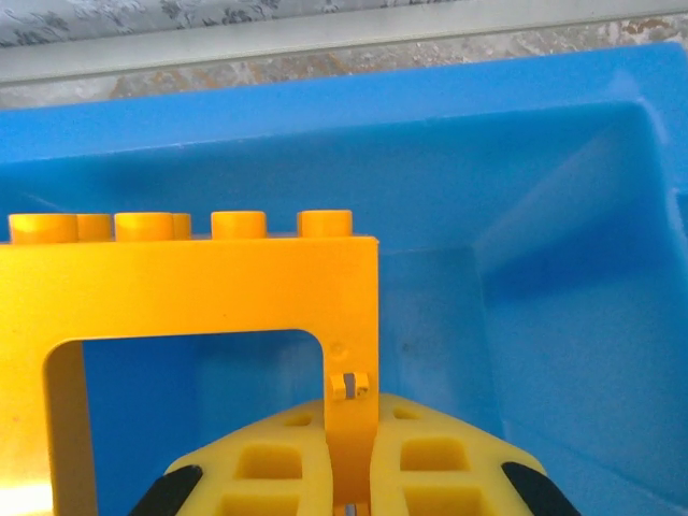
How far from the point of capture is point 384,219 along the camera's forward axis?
5.32 inches

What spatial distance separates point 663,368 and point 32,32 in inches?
12.04

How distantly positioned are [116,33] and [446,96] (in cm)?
22.6

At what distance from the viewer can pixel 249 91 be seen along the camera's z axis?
81 millimetres

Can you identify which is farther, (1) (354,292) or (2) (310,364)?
(2) (310,364)

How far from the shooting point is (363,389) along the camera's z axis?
7.2 cm

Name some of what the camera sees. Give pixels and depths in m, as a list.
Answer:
- tray [558, 162]: 0.100 m

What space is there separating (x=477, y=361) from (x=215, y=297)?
5.26 inches

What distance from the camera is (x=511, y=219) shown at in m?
0.139

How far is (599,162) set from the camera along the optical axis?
0.093 metres

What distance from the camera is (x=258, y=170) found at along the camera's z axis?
0.093m

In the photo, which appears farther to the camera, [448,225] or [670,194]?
[448,225]

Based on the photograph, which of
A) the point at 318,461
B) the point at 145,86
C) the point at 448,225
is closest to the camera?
the point at 318,461

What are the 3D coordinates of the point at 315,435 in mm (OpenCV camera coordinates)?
(-5, 31, 72)

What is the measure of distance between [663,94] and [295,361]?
0.146 m

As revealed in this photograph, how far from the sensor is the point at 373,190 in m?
0.111

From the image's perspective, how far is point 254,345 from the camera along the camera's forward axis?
0.177m

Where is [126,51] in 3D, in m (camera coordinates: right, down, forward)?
(-0.118, -0.112, 0.224)
